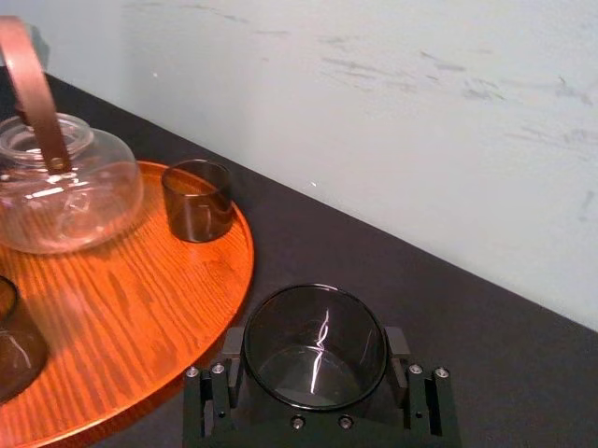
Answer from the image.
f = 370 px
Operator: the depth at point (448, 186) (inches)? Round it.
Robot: 14 inches or so.
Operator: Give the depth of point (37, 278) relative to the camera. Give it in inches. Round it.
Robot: About 12 inches.
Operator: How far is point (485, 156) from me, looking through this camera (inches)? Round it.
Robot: Approximately 13 inches.
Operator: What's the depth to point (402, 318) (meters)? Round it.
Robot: Around 0.32 meters.
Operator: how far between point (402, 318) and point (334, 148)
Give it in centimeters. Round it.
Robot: Approximately 20 centimeters.
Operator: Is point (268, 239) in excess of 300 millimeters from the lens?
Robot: Yes
